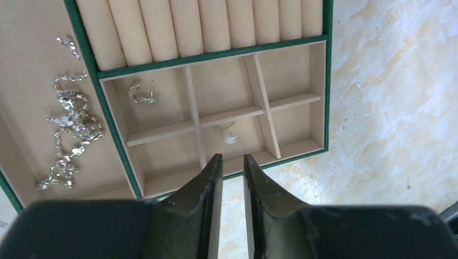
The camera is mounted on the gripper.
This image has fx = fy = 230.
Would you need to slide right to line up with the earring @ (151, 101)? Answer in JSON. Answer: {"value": false}
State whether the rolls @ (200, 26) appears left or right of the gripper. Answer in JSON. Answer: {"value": "left"}
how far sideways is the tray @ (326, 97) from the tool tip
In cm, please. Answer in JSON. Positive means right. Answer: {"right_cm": 6.9}
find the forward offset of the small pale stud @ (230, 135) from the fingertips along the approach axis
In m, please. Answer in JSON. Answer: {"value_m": 0.030}
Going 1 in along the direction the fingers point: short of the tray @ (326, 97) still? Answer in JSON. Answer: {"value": true}
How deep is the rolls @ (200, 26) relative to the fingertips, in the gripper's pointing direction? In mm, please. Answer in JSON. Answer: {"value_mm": 52}
